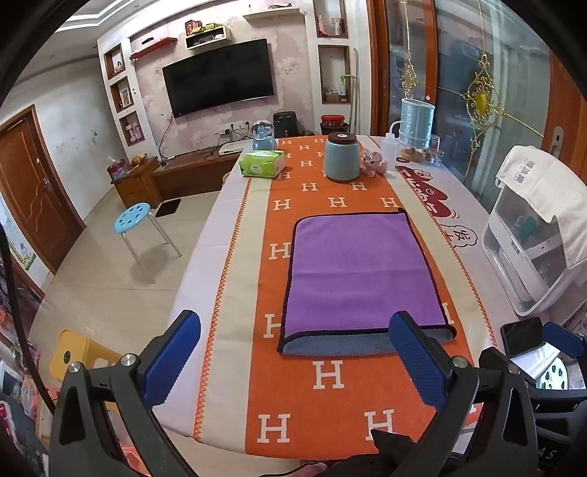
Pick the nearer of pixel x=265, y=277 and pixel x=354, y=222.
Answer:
pixel x=265, y=277
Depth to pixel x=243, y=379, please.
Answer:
~299 millimetres
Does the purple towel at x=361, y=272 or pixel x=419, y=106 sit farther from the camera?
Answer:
pixel x=419, y=106
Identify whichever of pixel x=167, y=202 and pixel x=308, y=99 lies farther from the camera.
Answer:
pixel x=167, y=202
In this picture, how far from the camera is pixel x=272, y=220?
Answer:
~565 millimetres
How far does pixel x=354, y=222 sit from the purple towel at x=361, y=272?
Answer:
~151 millimetres
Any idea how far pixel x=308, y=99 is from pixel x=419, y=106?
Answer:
~1632 millimetres
